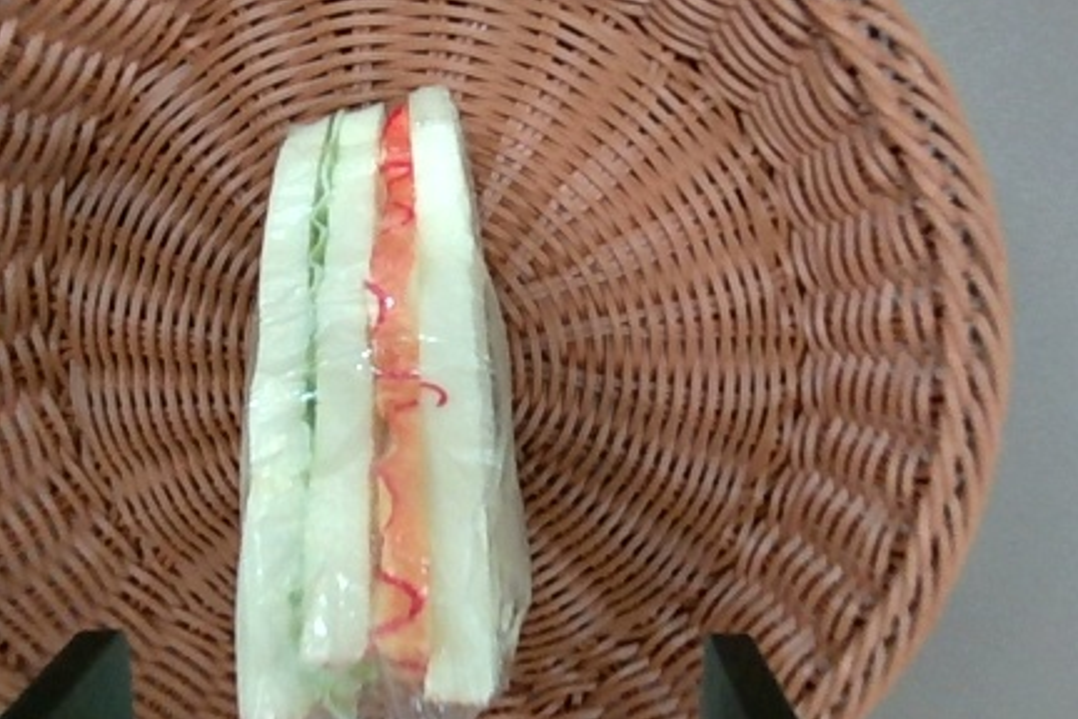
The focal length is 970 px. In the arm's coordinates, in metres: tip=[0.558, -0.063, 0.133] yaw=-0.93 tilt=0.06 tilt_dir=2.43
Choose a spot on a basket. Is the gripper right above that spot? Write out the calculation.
Basket: pixel (767, 225)
Where the gripper would land: (434, 607)
Offset right in the image ≈ 0.082 m
Offset up in the image ≈ 0.063 m
Image right, in the arm's axes = (cos(yaw), sin(yaw)) = (cos(-0.93), sin(-0.93)) = (0.598, -0.802)
Image up, in the arm's axes = (-sin(yaw), cos(yaw)) = (0.802, 0.598)
Move = offset right × image right + offset up × image up = 0.082 × (0.598, -0.802) + 0.063 × (0.802, 0.598) = (0.100, -0.028) m
Target = tip + move = (0.558, -0.063) + (0.100, -0.028) = (0.658, -0.091) m
Length of the move = √(0.100² + (-0.028)²) = 0.104 m
Lined up (within 0.02 m)? 0.104 ≥ 0.02, so no
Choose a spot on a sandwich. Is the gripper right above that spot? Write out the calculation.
Sandwich: pixel (368, 453)
Where the gripper would land: (434, 607)
Offset right in the image ≈ -0.014 m
Offset up in the image ≈ 0.024 m
Image right, in the arm's axes = (cos(yaw), sin(yaw)) = (cos(-0.93), sin(-0.93)) = (0.598, -0.802)
Image up, in the arm's axes = (-sin(yaw), cos(yaw)) = (0.802, 0.598)
Move = offset right × image right + offset up × image up = -0.014 × (0.598, -0.802) + 0.024 × (0.802, 0.598) = (0.011, 0.026) m
Target = tip + move = (0.558, -0.063) + (0.011, 0.026) = (0.569, -0.037) m
Length of the move = √(0.011² + 0.026²) = 0.028 m
Lined up (within 0.02 m)? 0.028 ≥ 0.02, so no
